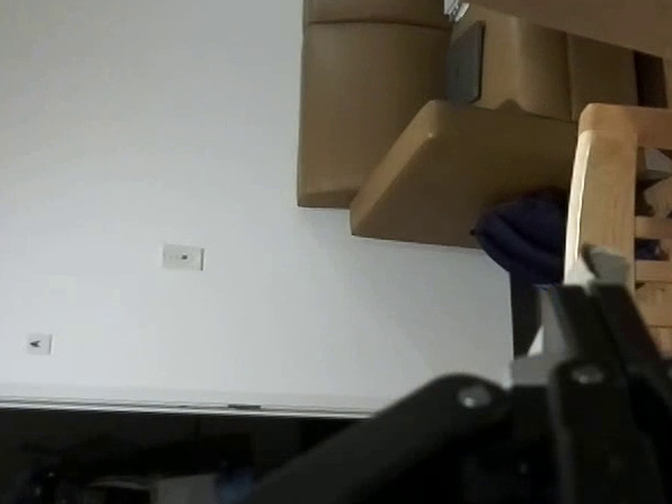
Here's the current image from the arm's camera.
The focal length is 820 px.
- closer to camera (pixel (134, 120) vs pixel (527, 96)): Pixel (527, 96)
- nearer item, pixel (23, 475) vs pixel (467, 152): Pixel (467, 152)
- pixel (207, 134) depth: 3.7 m
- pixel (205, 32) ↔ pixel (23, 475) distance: 2.1 m
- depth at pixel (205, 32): 3.9 m
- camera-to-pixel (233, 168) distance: 3.7 m
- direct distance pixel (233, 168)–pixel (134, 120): 0.5 m
